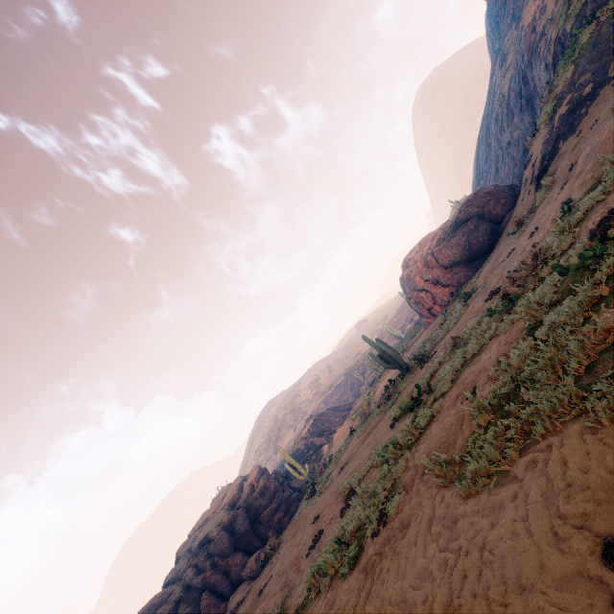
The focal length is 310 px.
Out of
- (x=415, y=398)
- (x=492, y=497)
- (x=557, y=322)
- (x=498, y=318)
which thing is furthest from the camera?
(x=415, y=398)

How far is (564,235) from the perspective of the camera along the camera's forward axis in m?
7.11

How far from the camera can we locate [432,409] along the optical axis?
7293 mm

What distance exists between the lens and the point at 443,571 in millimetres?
3170

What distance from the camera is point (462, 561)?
118 inches

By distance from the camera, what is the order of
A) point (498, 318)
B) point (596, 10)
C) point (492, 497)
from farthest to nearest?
point (596, 10)
point (498, 318)
point (492, 497)

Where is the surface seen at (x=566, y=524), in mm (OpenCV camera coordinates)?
(1948, 1631, 2305)

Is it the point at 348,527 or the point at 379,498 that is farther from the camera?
the point at 348,527

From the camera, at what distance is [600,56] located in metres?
13.4

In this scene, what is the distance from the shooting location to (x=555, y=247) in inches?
287

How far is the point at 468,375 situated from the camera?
693 cm

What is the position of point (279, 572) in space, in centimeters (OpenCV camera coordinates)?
(-94, 909, 1052)

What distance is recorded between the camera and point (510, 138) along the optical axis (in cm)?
3541

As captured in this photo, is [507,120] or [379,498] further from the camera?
[507,120]

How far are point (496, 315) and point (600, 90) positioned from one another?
12899 millimetres

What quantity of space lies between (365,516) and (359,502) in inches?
33.8

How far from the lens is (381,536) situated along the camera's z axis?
5.21 metres

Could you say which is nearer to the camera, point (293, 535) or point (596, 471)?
point (596, 471)

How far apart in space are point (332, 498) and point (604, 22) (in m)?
23.4

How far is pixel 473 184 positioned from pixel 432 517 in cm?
7384

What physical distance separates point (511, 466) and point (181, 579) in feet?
77.5

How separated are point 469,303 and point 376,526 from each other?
34.1 feet

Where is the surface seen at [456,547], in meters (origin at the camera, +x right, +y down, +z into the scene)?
(1.58, 2.54, 3.25)
